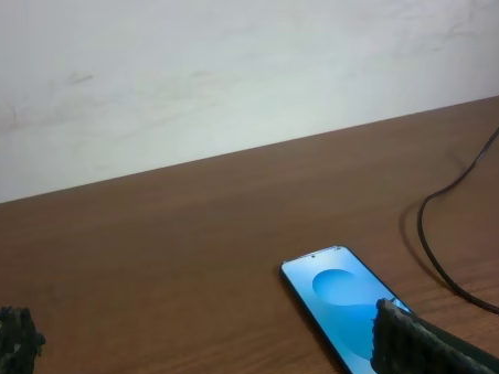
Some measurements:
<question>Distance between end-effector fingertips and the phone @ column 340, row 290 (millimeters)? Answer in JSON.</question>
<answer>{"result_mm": 259}</answer>
